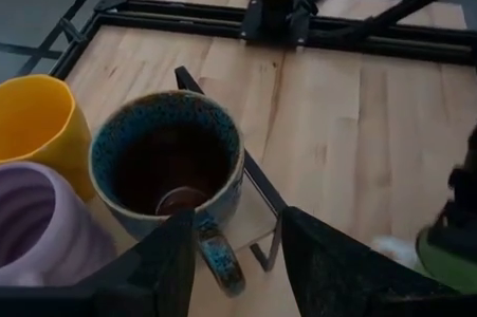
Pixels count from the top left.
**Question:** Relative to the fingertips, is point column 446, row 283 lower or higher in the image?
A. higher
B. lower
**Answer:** B

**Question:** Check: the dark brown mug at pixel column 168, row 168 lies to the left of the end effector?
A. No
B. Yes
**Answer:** B

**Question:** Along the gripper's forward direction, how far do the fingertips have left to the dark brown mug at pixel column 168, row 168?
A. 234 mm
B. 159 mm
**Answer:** B

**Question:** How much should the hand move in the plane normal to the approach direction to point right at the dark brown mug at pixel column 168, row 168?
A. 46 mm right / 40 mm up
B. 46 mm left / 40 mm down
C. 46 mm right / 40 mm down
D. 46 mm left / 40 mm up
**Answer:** B

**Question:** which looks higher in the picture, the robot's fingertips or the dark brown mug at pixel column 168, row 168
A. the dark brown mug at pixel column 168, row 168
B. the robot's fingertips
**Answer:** A

